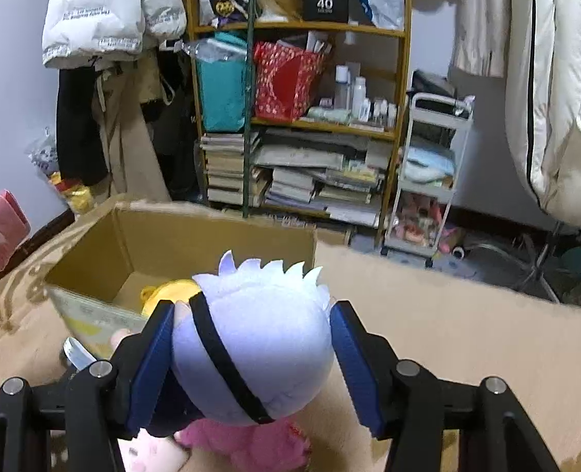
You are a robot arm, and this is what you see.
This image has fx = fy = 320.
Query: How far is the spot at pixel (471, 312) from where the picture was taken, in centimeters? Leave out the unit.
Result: 38.3
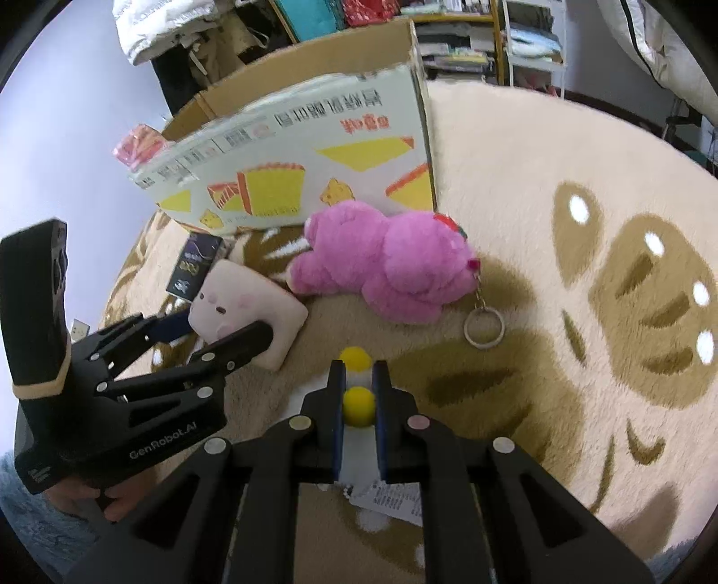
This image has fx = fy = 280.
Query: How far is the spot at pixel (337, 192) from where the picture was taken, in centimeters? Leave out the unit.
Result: 17.5
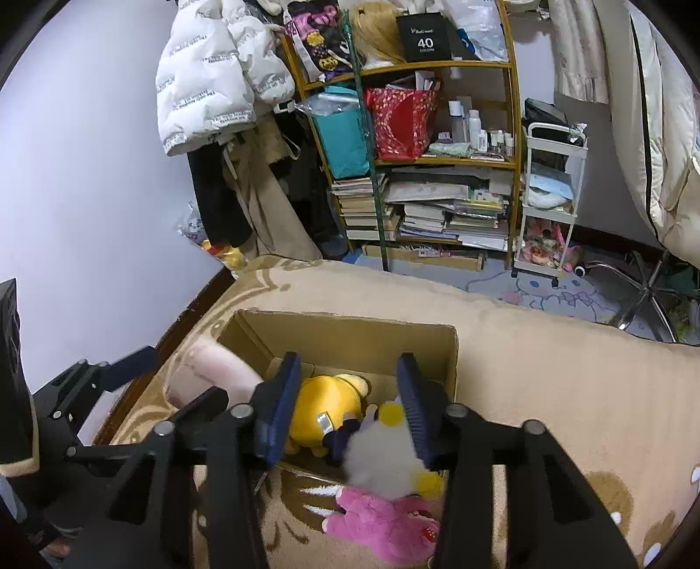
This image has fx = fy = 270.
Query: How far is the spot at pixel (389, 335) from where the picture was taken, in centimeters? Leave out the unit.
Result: 25.4
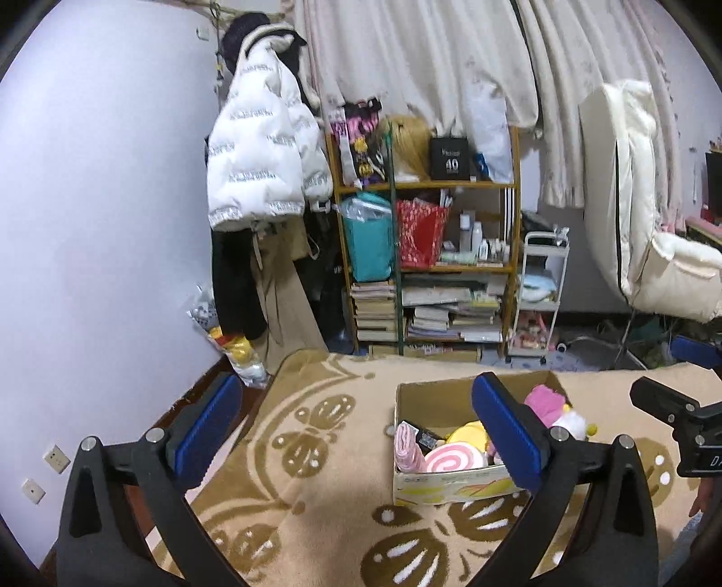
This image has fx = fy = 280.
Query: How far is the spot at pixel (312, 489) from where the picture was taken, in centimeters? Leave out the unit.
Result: 32.9
